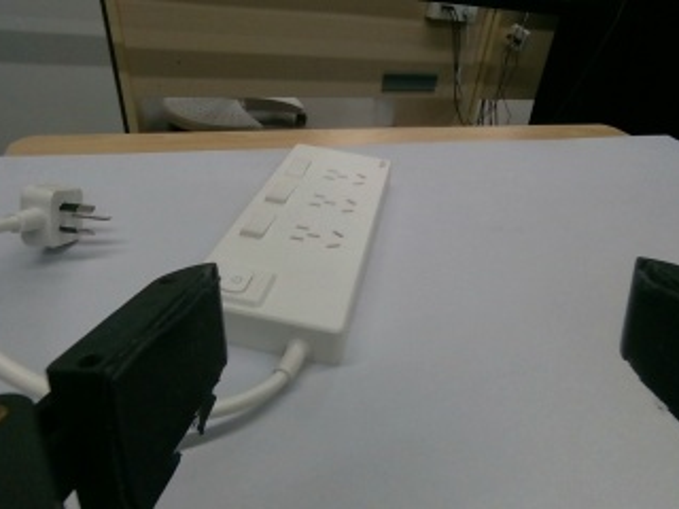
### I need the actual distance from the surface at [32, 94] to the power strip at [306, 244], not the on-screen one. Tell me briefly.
Around 1353 mm, point to point.

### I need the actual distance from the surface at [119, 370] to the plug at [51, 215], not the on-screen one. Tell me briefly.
Around 252 mm, point to point.

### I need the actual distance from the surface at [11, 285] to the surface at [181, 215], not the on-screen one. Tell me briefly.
Around 110 mm, point to point.

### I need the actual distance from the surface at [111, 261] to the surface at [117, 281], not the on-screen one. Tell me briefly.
Around 21 mm, point to point.

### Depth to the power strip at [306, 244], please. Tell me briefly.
Depth: 287 mm.

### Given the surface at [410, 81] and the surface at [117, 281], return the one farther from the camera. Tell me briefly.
Probably the surface at [410, 81].

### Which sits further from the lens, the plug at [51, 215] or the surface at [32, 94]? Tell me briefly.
The surface at [32, 94].

